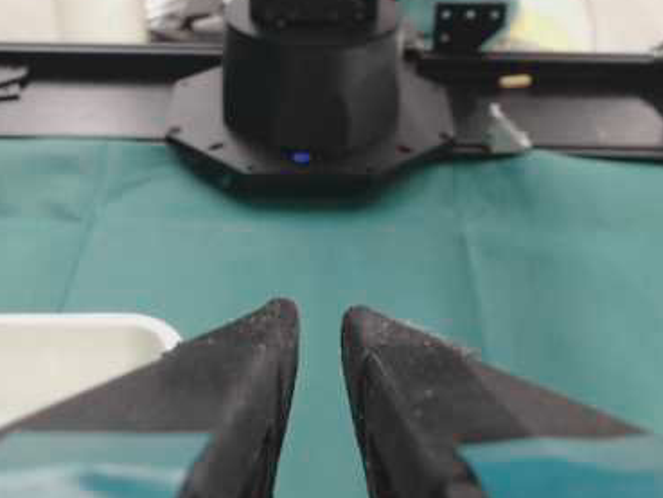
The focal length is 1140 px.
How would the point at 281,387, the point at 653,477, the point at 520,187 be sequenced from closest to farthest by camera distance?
the point at 653,477
the point at 281,387
the point at 520,187

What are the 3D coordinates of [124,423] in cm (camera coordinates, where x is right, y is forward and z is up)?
(-2.0, 10.7, -1.6)

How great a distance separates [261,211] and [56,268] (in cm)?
14.1

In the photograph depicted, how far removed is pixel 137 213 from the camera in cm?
74.2

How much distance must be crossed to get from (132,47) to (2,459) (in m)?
0.86

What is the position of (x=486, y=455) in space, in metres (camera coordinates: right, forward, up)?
(0.013, 0.100, -0.018)

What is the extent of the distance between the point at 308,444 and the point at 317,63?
10.37 inches

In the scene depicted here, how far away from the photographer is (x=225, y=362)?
0.13 metres

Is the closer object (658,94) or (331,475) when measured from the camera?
(331,475)

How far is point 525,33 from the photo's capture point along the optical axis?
1.13m

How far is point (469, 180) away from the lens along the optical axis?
797mm

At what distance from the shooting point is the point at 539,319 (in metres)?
0.66

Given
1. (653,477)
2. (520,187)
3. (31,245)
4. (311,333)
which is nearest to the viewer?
(653,477)

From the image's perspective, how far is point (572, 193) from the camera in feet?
2.58

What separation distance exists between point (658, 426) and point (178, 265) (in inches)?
11.46

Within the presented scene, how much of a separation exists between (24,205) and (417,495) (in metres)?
0.67

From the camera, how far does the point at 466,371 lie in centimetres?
12.6

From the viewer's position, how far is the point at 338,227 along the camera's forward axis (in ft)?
2.42

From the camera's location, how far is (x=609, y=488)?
92mm

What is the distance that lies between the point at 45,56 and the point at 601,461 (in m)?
0.88

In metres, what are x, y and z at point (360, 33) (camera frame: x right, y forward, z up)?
(0.018, 0.725, 0.136)

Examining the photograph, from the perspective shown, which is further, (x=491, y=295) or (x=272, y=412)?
(x=491, y=295)

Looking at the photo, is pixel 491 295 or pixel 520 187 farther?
pixel 520 187
